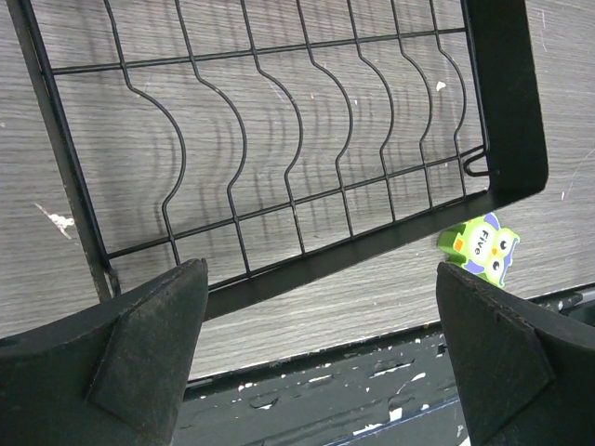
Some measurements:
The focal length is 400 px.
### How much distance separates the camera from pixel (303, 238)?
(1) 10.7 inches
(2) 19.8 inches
1

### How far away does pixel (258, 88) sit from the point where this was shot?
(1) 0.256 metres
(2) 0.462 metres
1

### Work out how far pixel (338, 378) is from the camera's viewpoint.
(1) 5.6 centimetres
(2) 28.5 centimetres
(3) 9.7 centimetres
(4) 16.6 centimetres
2

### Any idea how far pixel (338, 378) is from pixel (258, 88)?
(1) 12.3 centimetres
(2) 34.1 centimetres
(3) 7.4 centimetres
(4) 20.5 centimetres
4

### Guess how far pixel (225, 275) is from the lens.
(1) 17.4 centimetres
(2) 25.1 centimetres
2

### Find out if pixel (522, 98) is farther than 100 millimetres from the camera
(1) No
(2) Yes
2

